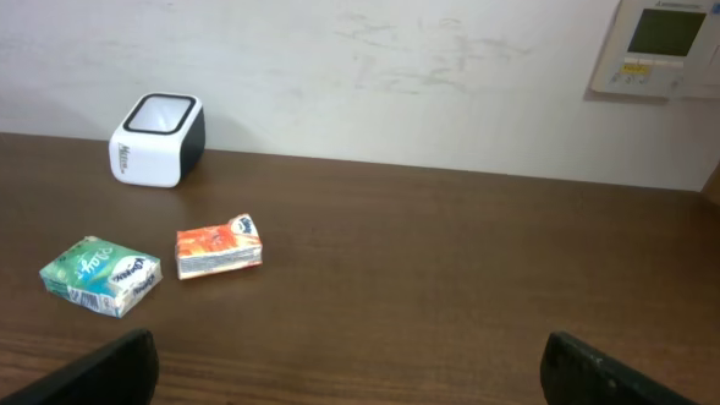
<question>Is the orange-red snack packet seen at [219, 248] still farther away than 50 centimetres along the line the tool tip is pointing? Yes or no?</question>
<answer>no</answer>
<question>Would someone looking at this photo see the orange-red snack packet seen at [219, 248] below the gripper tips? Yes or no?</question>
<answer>no</answer>
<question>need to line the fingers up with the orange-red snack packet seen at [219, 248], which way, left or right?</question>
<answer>left</answer>
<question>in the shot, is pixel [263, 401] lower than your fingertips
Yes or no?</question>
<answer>yes</answer>
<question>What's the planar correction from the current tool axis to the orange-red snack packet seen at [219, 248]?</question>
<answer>left: 11.7 centimetres, down: 11.2 centimetres</answer>
